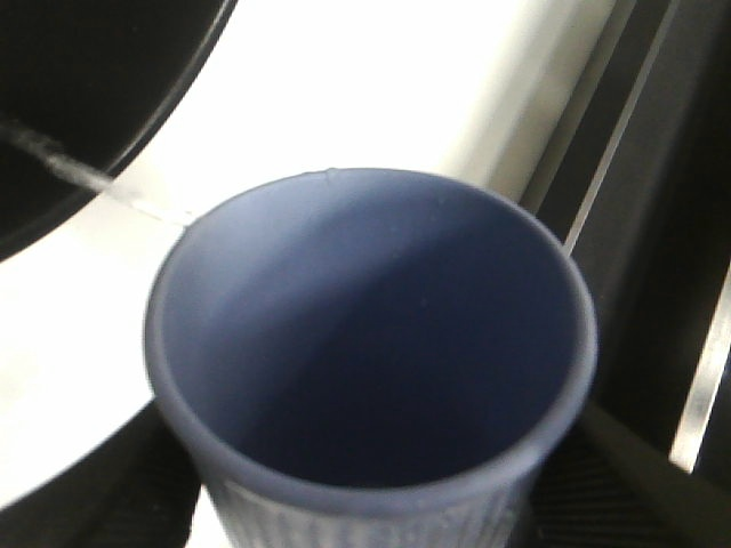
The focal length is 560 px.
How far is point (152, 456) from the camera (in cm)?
8.6
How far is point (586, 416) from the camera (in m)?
0.092
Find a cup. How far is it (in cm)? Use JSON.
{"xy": [371, 365], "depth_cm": 15.7}
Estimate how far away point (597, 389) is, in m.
0.340
